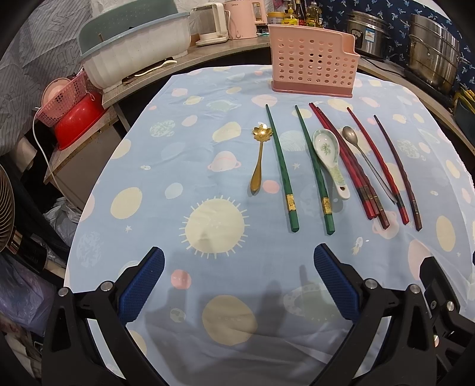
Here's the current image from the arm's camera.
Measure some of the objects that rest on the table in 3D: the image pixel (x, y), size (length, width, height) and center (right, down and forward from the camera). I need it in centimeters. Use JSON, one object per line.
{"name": "white ceramic spoon", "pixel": [326, 145], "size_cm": [11.2, 3.6, 2.0], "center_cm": [11.9, -3.6, 19.6]}

